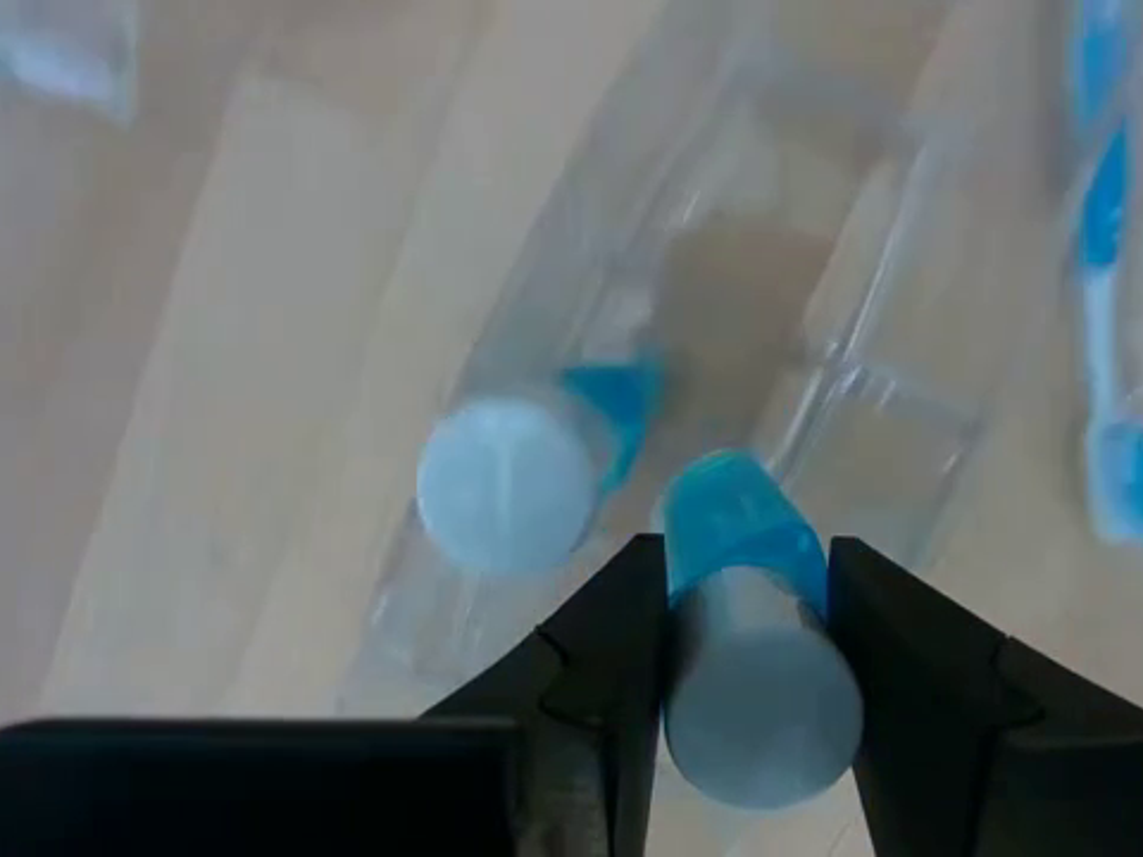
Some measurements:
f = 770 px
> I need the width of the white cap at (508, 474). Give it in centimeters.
2.4 cm
